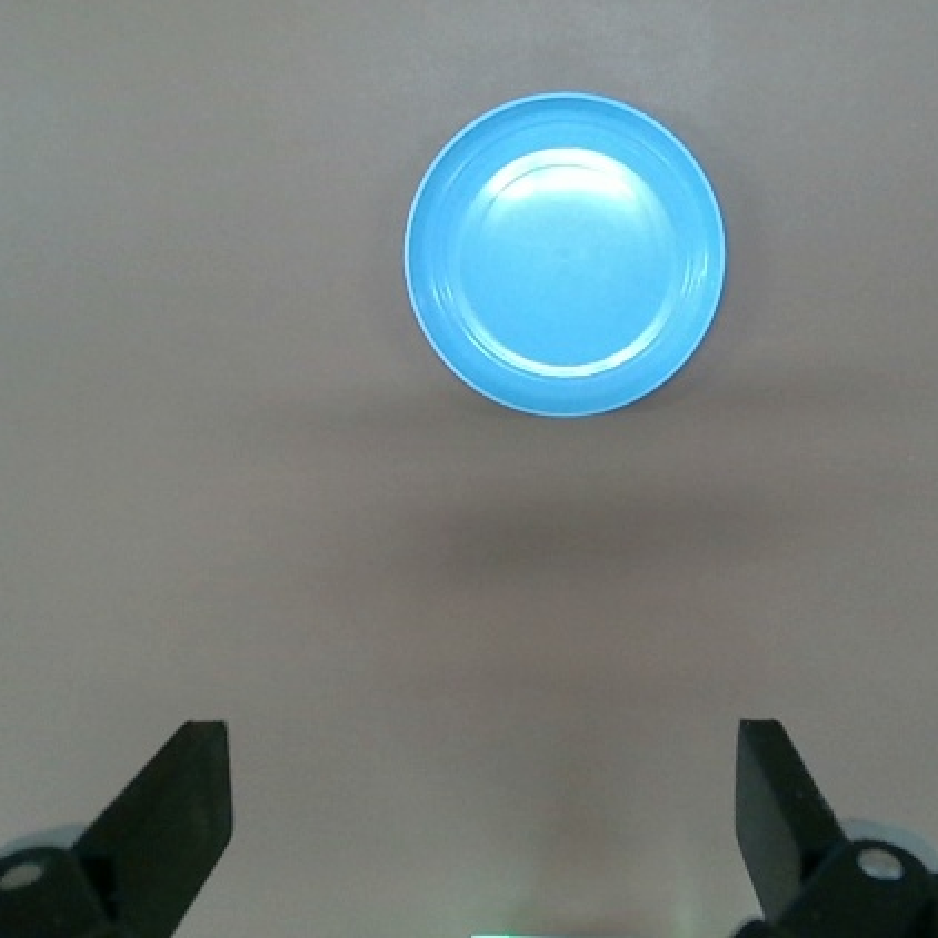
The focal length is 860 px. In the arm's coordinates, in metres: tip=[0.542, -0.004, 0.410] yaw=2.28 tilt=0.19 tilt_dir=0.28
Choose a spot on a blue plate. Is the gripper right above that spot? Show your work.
Blue plate: at (565, 243)
Where the gripper would land: (572, 348)
Offset right in the image ≈ -0.004 m
Offset up in the image ≈ 0.066 m
Image right, in the arm's axes = (cos(yaw), sin(yaw)) = (cos(2.28), sin(2.28)) = (-0.651, 0.759)
Image up, in the arm's axes = (-sin(yaw), cos(yaw)) = (-0.759, -0.651)
Move = offset right × image right + offset up × image up = -0.004 × (-0.651, 0.759) + 0.066 × (-0.759, -0.651) = (-0.047, -0.046) m
New position = tip + move = (0.542, -0.004) + (-0.047, -0.046) = (0.495, -0.050) m
Distance to move = √((-0.047)² + (-0.046)²) = 0.066 m
Lined up (within 0.02 m)? 0.066 ≥ 0.02, so no
